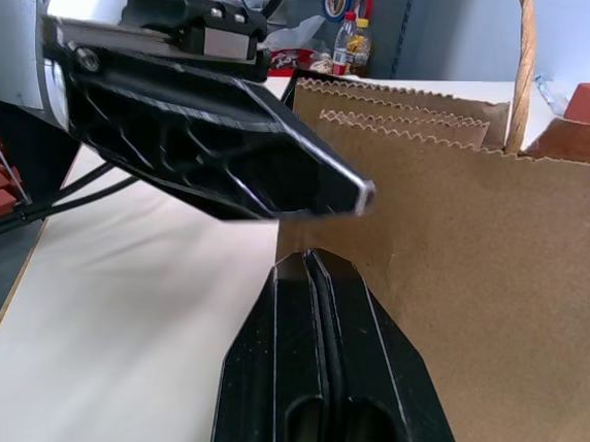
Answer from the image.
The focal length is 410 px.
How much distance separates the camera from the surface at (413, 242)? Report lengths in centimeters. The depth is 9.5 cm.
Am I right that the surface at (228, 398) is closer to the camera than the surface at (358, 246), or not? Yes
what depth is the surface at (280, 200) at
Report lengths in centimeters. Roughly 9.5 cm from the viewpoint.
I'd like the distance from the camera to the surface at (141, 392). Report lengths in centimeters. Around 17.1 cm.
So how far away from us is the surface at (219, 40) in this picture? Report lengths in centimeters. Close to 14.8 cm.
i need the depth for the surface at (443, 299)
Report lengths in centimeters. 9.8 cm from the camera.
